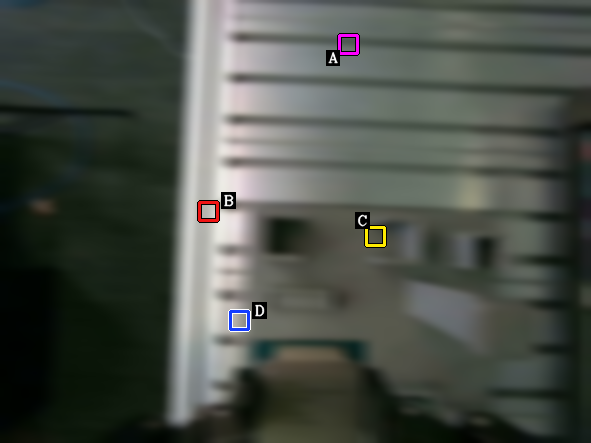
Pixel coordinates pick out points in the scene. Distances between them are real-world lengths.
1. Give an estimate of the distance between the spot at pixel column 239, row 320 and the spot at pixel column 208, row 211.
0.104 m
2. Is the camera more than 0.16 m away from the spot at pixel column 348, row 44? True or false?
true
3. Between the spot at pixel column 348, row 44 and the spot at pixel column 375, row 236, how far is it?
0.182 m
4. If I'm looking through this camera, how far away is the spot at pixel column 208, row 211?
0.336 m
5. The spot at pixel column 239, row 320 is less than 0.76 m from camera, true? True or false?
true
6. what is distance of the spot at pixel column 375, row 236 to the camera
0.323 m
